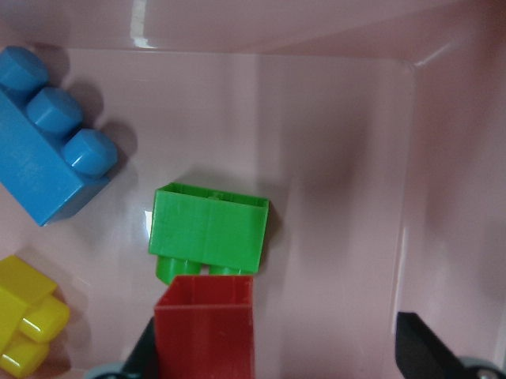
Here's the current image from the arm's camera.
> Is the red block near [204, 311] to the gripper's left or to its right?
Confirmed: left.
